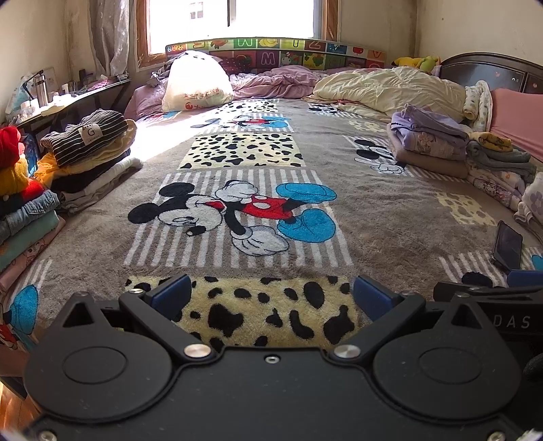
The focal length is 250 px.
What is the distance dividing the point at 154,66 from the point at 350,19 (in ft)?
5.123

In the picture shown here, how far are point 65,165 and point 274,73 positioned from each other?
1442 millimetres

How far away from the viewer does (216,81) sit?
114.6 centimetres

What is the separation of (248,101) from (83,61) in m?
1.623

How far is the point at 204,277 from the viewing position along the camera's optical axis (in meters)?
0.314

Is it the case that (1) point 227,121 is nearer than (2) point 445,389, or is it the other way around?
(2) point 445,389

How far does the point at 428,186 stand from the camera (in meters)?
0.535

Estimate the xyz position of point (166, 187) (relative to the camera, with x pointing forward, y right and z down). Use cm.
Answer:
(49.6, -22.3, -6.5)

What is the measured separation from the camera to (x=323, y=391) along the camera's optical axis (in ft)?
0.151

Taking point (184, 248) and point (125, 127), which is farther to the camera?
point (125, 127)

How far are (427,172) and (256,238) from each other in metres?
0.535

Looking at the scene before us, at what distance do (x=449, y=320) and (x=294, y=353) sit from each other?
5.4cm

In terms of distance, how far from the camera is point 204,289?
29.7 cm

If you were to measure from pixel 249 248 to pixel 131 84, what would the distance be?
1.991 meters

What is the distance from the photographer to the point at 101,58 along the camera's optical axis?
1325 millimetres

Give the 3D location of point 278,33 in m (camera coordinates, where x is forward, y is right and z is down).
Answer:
(1.574, 0.047, -1.436)

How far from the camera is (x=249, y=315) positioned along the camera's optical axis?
0.274 metres

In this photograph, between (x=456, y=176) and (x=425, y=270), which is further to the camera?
(x=456, y=176)

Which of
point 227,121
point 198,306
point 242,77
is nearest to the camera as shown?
point 198,306

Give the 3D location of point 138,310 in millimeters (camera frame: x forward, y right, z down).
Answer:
(76, -47, 32)

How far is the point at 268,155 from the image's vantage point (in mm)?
623

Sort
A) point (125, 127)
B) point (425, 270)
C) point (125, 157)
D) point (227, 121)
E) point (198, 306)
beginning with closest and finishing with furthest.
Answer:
point (198, 306) → point (425, 270) → point (125, 127) → point (125, 157) → point (227, 121)

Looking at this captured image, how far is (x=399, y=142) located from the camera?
0.649 metres
